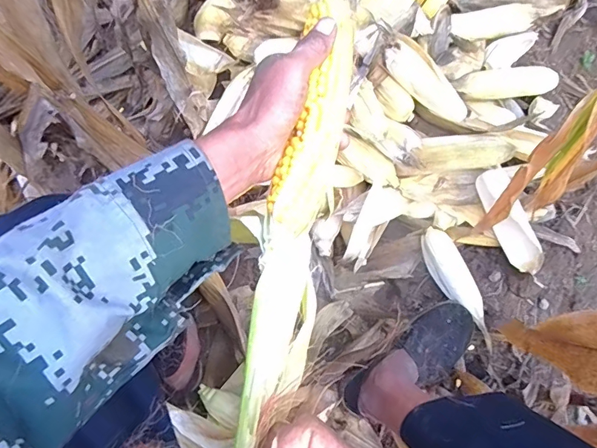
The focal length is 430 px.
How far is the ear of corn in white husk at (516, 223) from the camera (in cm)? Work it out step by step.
Endpoints: (486, 170), (534, 275)
Physical size ≈ 21.8 cm
Size in the image = √((534 - 486)² + (275 - 170)²) = 115 px
Depth = focal length × physical size / size in the image = 430 × 21.8 / 115 = 81.5 cm
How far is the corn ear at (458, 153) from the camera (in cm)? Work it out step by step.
Endpoints: (414, 155), (515, 148)
Physical size ≈ 19.6 cm
Size in the image = √((515 - 414)² + (155 - 148)²) = 101 px
Depth = focal length × physical size / size in the image = 430 × 19.6 / 101 = 83.4 cm
